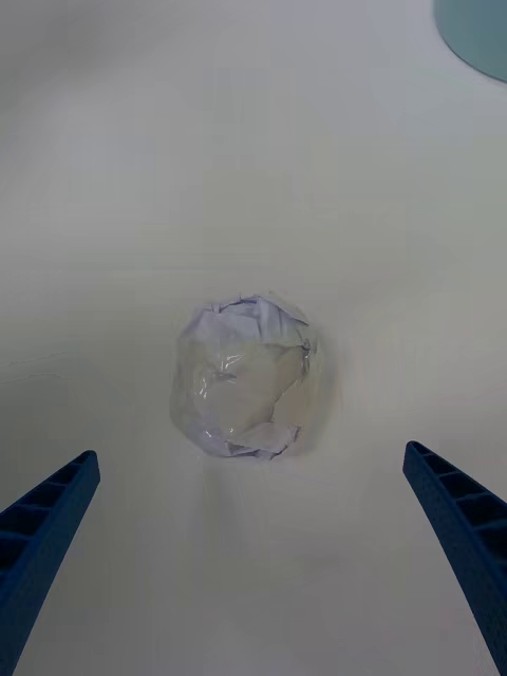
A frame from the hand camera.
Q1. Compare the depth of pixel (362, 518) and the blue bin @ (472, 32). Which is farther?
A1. I think the blue bin @ (472, 32).

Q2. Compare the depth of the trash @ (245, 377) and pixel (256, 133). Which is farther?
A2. I think pixel (256, 133).

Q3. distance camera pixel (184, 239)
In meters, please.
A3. About 0.269 meters from the camera.

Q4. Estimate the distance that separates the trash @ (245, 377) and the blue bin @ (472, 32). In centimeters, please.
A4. Looks like 29.6 centimeters.

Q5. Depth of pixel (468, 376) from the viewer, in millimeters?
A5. Around 228 millimeters.

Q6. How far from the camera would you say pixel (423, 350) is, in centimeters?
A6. 23.4 centimeters.

